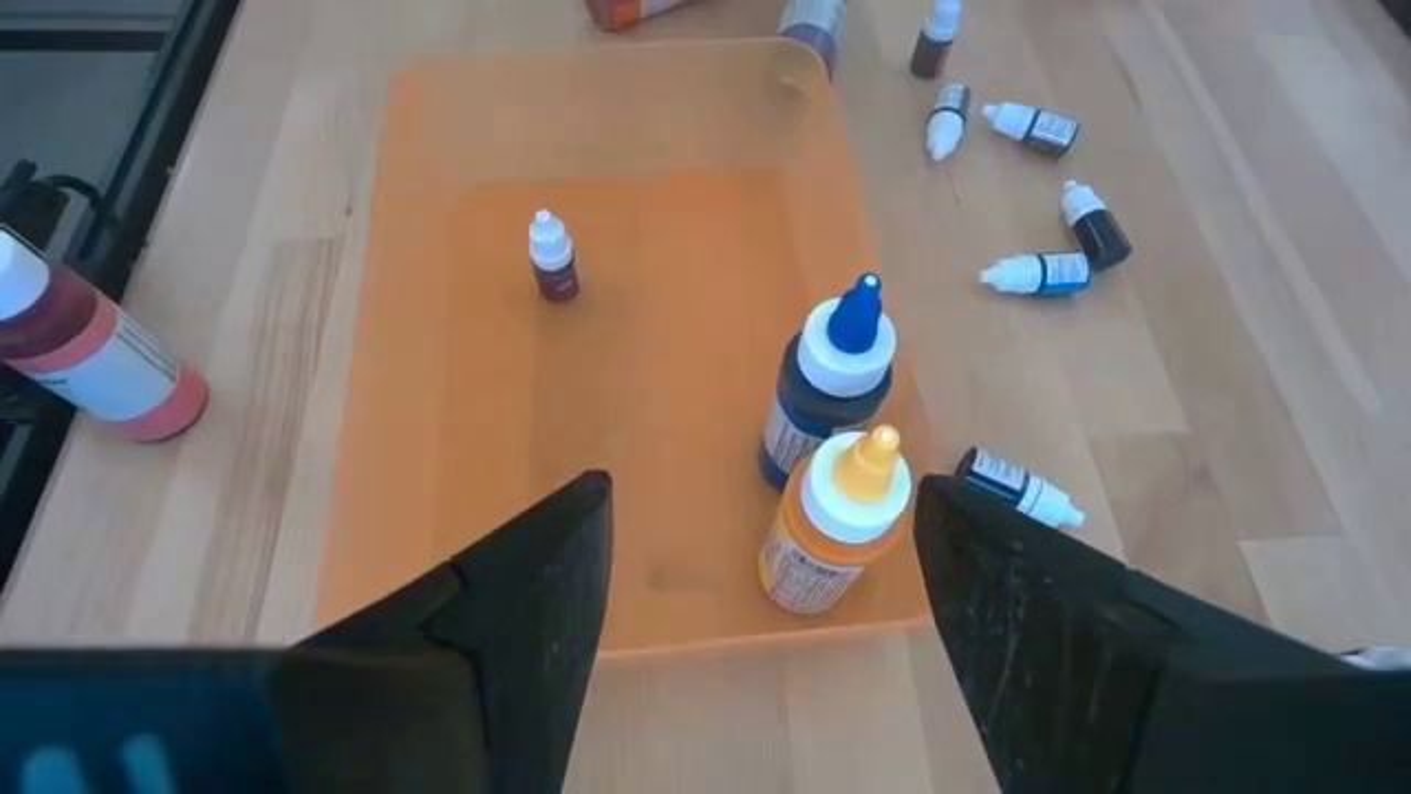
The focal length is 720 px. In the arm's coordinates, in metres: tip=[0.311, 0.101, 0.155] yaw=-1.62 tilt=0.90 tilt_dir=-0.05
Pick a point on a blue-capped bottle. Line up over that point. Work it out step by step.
Blue-capped bottle: at (834, 387)
Spot straight below the gripper: (735, 690)
Gap right in the image: about 0.028 m
Gap up in the image: about 0.070 m
Image right, in the arm's axes = (cos(yaw), sin(yaw)) = (cos(-1.62), sin(-1.62)) = (-0.049, -0.999)
Image up, in the arm's axes = (-sin(yaw), cos(yaw)) = (0.999, -0.049)
Move = gap right * image right + gap up * image up = 0.028 * (-0.049, -0.999) + 0.070 * (0.999, -0.049) = (0.069, -0.031) m
Target = tip + move = (0.311, 0.101) + (0.069, -0.031) = (0.380, 0.070) m
Distance to move = sqrt(0.069^2 + (-0.031)^2) = 0.076 m
Lined up before moving (within 0.02 m)? 0.076 >= 0.02, so no
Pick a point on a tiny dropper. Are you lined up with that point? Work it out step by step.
Tiny dropper: at (550, 256)
Spot straight below the gripper: (735, 690)
Gap right in the image: about -0.075 m
Gap up in the image: about 0.162 m
Image right, in the arm's axes = (cos(yaw), sin(yaw)) = (cos(-1.62), sin(-1.62)) = (-0.049, -0.999)
Image up, in the arm's axes = (-sin(yaw), cos(yaw)) = (0.999, -0.049)
Move = gap right * image right + gap up * image up = -0.075 * (-0.049, -0.999) + 0.162 * (0.999, -0.049) = (0.166, 0.067) m
Target = tip + move = (0.311, 0.101) + (0.166, 0.067) = (0.477, 0.168) m
Distance to move = sqrt(0.166^2 + 0.067^2) = 0.179 m
Lined up (within 0.02 m)? 0.179 >= 0.02, so no
